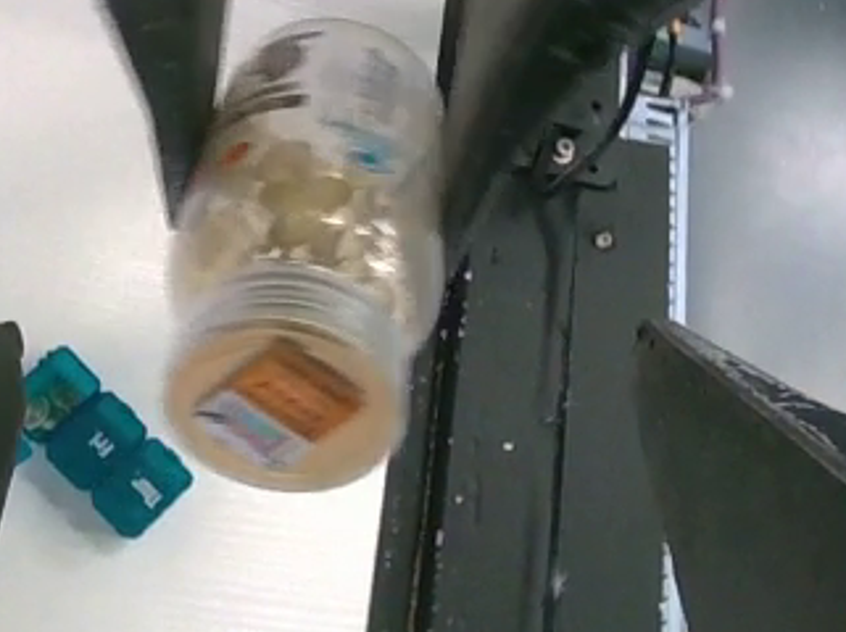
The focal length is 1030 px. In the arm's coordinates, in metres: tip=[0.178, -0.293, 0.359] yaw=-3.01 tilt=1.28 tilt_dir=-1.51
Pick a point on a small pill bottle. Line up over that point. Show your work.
Small pill bottle: at (307, 259)
Going straight down, the gripper lands at: (317, 357)
Error right in the image ≈ -0.001 m
Error up in the image ≈ 0.017 m
Image right, in the arm's axes = (cos(yaw), sin(yaw)) = (cos(-3.01), sin(-3.01)) = (-0.991, -0.131)
Image up, in the arm's axes = (-sin(yaw), cos(yaw)) = (0.131, -0.991)
Move = error right × image right + error up × image up = -0.001 × (-0.991, -0.131) + 0.017 × (0.131, -0.991) = (0.003, -0.017) m
Target = tip + move = (0.178, -0.293) + (0.003, -0.017) = (0.181, -0.310) m
Distance to move = √(0.003² + (-0.017)²) = 0.017 m
Already lined up (within 0.02 m)? 0.017 < 0.02, so yes
